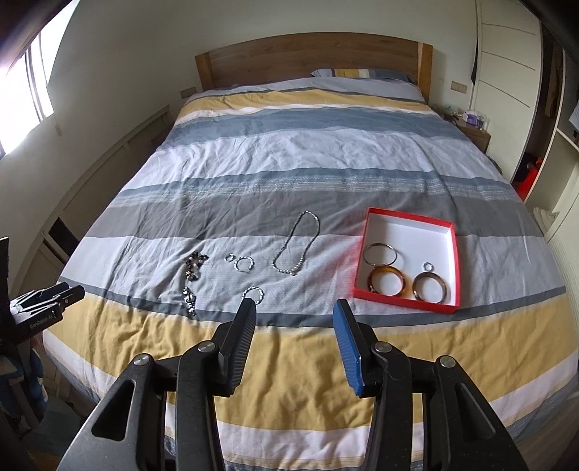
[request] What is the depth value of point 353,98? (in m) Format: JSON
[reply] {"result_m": 1.080}
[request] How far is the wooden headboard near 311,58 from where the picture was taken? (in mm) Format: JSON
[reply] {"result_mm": 1201}
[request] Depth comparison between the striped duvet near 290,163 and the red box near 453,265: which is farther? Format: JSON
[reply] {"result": "striped duvet"}
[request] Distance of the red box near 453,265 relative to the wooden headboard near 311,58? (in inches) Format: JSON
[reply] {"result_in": 65.2}
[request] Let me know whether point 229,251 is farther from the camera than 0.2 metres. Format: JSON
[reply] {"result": true}
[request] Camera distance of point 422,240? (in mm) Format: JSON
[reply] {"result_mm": 437}
